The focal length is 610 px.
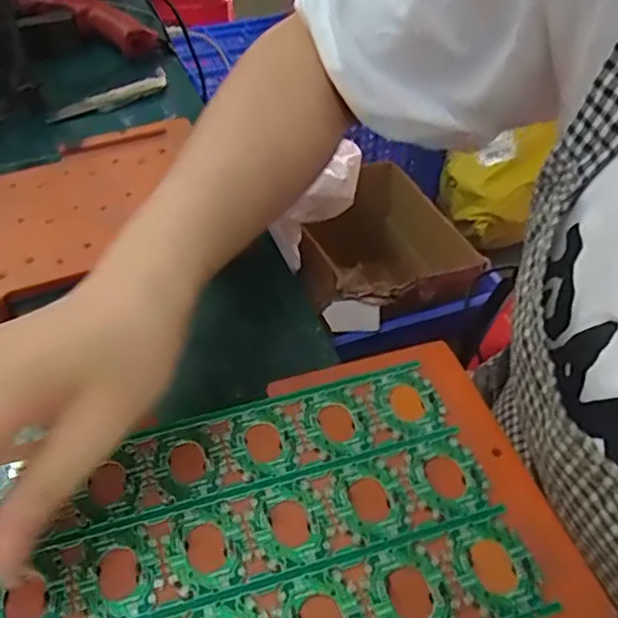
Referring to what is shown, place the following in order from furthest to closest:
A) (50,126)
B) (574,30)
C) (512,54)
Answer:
(50,126)
(512,54)
(574,30)

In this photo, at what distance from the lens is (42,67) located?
0.51m

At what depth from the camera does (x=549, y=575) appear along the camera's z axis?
0.23 metres

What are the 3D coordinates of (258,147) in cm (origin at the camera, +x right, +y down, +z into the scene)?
(-2.7, -8.2, 31.7)

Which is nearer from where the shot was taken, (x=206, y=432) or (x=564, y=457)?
(x=564, y=457)

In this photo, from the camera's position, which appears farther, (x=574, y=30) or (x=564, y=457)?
(x=574, y=30)

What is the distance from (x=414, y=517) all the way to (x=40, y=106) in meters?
0.42

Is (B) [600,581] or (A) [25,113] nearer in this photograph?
(B) [600,581]

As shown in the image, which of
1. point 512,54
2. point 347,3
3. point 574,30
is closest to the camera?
point 574,30

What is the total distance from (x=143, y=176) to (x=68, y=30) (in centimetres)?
22.2

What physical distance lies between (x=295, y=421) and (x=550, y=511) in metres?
0.11

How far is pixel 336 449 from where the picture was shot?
26.8 cm

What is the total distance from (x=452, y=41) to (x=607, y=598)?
238 millimetres

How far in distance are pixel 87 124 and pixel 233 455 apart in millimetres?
327

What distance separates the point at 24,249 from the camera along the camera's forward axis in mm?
357

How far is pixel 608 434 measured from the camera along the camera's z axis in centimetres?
21.8

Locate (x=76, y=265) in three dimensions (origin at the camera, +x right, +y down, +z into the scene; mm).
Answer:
(-136, -25, 352)

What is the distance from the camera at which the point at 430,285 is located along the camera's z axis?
999 millimetres

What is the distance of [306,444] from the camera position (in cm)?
26.9

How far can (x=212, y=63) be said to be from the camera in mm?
1260

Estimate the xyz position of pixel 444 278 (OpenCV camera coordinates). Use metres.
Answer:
(0.215, -0.047, 1.002)

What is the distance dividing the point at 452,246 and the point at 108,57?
86.4cm

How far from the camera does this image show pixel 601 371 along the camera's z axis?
21.7cm
